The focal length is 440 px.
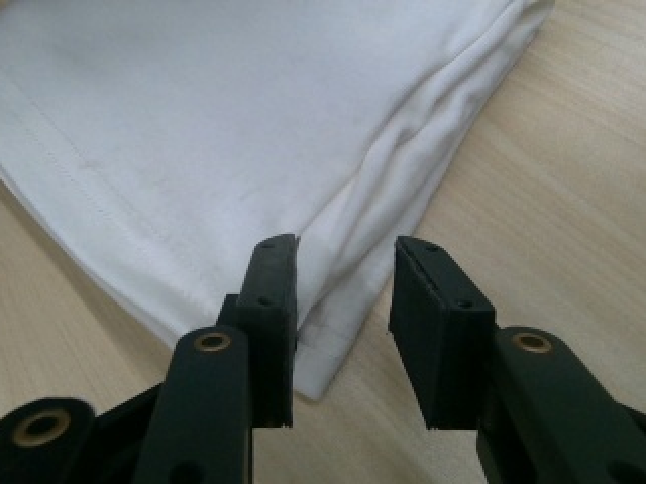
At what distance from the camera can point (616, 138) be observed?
0.152 m

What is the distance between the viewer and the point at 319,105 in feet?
0.462

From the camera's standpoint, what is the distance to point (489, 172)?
148 mm

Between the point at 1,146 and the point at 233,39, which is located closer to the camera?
the point at 1,146

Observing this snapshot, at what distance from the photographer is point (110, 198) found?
0.412ft

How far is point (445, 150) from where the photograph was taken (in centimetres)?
14.7

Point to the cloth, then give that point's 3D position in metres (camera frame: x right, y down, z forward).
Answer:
(210, 130), at (-0.036, -0.036, 0.141)

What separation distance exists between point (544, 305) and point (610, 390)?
26 millimetres

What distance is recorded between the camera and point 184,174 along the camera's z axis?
0.131 metres

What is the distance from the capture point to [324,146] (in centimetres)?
13.3

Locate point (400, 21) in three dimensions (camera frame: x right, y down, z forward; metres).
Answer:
(0.027, -0.079, 0.156)

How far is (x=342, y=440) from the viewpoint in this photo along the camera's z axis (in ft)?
0.367

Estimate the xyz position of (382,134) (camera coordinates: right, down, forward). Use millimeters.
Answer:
(17, -32, 131)

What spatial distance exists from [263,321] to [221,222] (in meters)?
0.056

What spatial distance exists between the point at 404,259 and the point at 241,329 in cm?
3.8

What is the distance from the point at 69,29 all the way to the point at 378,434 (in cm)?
18.2

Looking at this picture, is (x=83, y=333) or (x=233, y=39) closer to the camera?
(x=83, y=333)

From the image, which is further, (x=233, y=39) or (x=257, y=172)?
(x=233, y=39)
